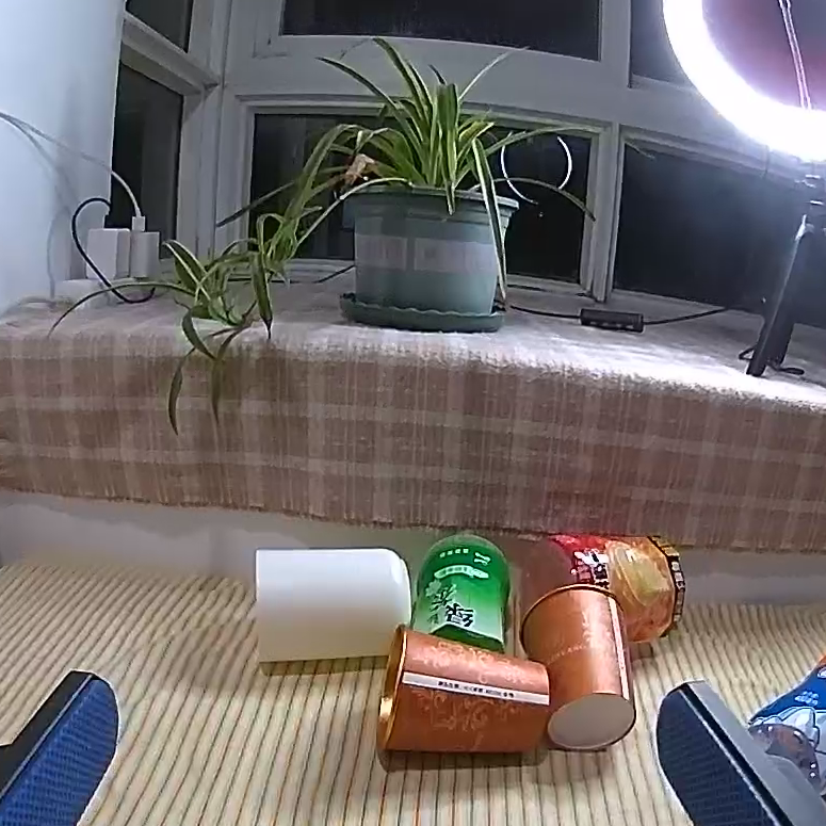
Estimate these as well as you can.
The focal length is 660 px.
Counting objects from the left edge of the photo, would the potted plant be counted before the yellow-red cup located at column 641, row 581?
Answer:
Yes.
Shove the white cup located at column 331, row 608 away from the yellow-red cup located at column 641, row 581: does it go right or left in this picture?
Answer:
Left.
If the camera image is displayed rotated a half-turn, which side, left or right, would the white cup located at column 331, row 608 be on relative to the green cup located at column 465, row 594?
Answer:
Right.
